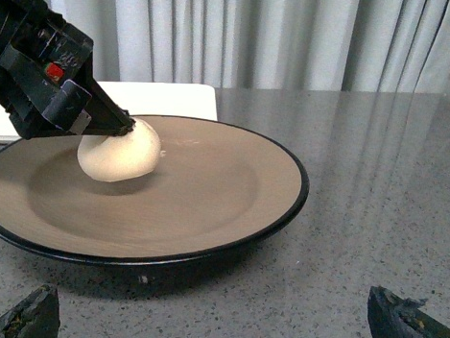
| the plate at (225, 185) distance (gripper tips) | 0.205m |
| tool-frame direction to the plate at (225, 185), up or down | down |
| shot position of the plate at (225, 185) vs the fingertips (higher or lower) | higher |
